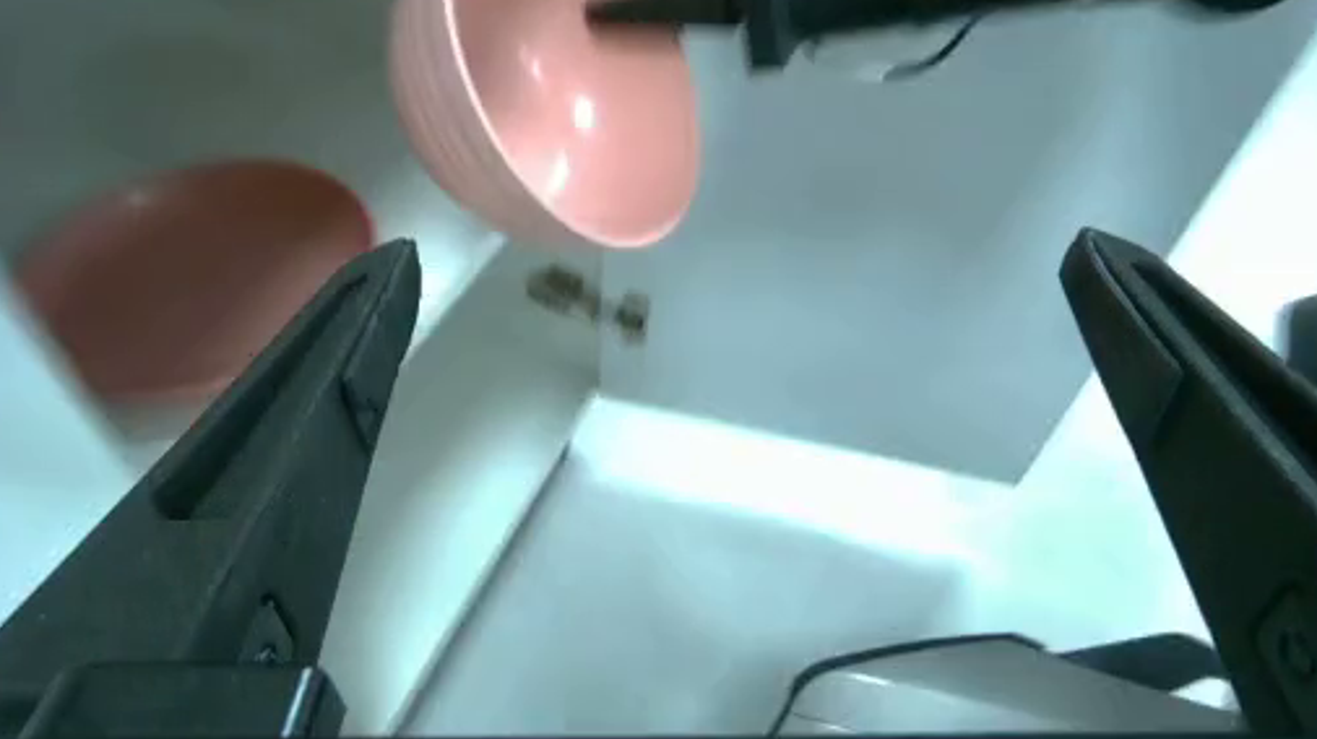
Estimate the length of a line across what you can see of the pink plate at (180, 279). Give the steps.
Physical size ≈ 15.5 cm
Opposite edges: (70, 356), (329, 176)
Size in the image = sqrt((329 - 70)^2 + (356 - 176)^2) = 315 px
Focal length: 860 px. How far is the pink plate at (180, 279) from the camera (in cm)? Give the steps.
Depth = focal length * physical size / size in the image = 860 * 15.5 / 315 = 42.3 cm
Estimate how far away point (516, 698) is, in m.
0.700
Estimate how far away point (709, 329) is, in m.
0.693
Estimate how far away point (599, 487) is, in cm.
85.6
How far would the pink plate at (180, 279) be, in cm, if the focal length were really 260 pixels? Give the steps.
Depth = focal length * physical size / size in the image = 260 * 15.5 / 315 = 12.8 cm
